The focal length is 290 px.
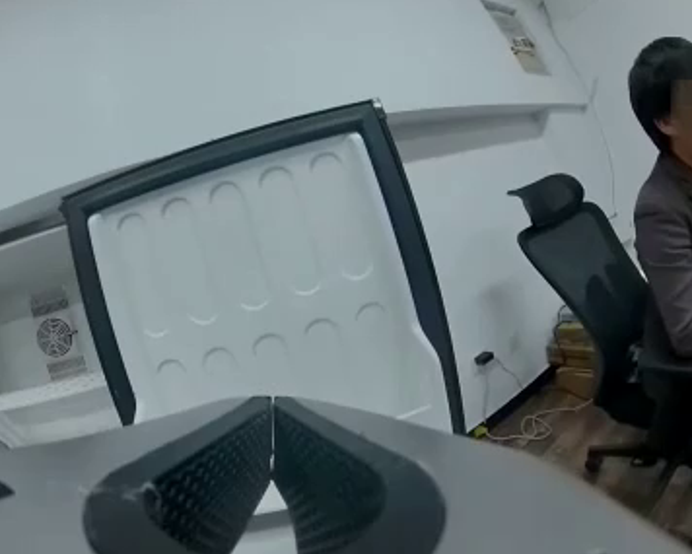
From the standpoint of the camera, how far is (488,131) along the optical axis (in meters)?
1.40

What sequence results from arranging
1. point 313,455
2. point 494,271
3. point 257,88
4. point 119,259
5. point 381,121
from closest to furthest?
point 313,455
point 119,259
point 381,121
point 257,88
point 494,271

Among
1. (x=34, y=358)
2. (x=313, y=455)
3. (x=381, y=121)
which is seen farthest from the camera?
(x=34, y=358)

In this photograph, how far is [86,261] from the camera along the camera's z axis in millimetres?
253

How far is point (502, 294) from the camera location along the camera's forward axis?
135.8 cm

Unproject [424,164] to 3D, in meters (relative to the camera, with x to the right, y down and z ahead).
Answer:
(0.341, -0.463, 1.202)

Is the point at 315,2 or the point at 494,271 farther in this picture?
the point at 494,271

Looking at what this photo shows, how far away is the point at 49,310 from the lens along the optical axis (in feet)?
1.32

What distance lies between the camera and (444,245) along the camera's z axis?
4.016ft

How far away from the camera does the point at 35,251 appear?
292mm

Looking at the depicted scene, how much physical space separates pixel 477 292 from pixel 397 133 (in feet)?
2.47

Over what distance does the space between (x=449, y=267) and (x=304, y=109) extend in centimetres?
83.1

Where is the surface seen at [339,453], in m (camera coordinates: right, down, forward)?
(0.000, 0.048, 0.075)

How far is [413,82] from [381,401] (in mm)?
1179

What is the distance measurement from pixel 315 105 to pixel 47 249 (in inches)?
33.93

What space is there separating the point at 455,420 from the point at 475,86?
56.65 inches

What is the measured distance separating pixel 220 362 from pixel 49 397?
1.008ft

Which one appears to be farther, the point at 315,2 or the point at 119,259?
the point at 315,2

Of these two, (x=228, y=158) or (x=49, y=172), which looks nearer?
(x=228, y=158)

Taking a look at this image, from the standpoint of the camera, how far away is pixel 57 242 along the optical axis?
298 millimetres

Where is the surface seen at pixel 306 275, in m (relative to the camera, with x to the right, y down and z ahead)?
(-0.043, -0.002, 0.321)

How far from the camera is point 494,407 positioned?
1.35 meters

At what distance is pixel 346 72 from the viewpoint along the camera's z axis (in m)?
0.93
